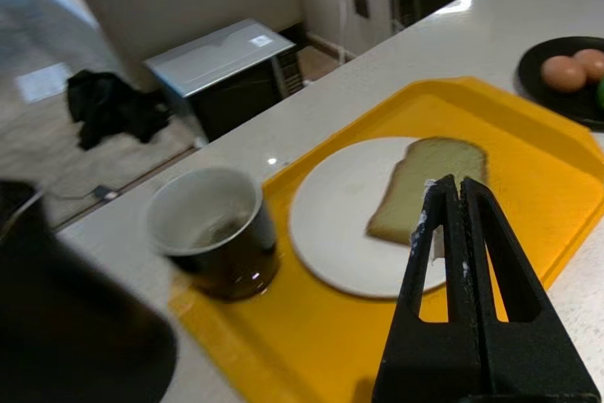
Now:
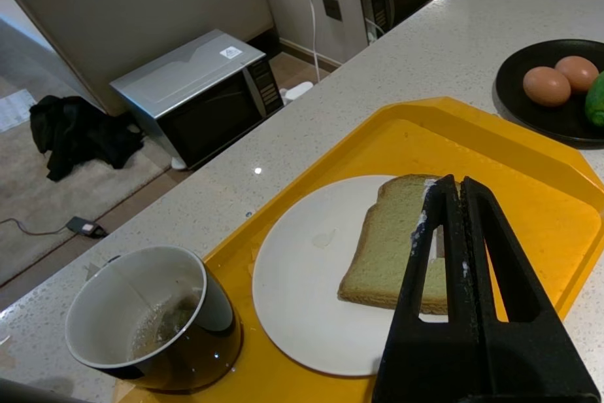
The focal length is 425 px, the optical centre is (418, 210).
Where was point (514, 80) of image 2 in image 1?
[535, 66]
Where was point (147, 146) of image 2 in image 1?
[173, 125]
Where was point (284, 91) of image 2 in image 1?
[307, 82]
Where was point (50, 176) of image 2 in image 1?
[79, 145]
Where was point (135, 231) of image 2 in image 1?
[184, 171]
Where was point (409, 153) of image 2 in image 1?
[434, 124]
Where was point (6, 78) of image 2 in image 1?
[46, 51]
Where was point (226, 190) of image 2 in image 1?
[267, 142]
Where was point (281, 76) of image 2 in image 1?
[306, 68]
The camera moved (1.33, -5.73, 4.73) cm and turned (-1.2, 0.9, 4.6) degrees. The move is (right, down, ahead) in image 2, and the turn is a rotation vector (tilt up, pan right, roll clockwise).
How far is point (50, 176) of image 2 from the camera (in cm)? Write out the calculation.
In image 1: (79, 145)
Lens distortion: too large to triangulate
Estimated depth ≈ 167.5 cm
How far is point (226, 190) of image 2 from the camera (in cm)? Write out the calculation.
In image 1: (267, 142)
Lens distortion: small
With the camera's turn undone = (267, 142) rotated by (1.2, -0.9, -4.6) degrees = (254, 145)
Parallax in y = 145 - 190 = -45 px
Pixels from centre = 145 - 210 = -65 px
Depth = (focal length × move down - pixels from centre × move ahead) / parallax = (425 × (-5.73) - (-65) × 4.73) / (-45) = (-2435.25 - (-307.45)) / (-45) = -2127.8 / (-45) = 47.3 cm
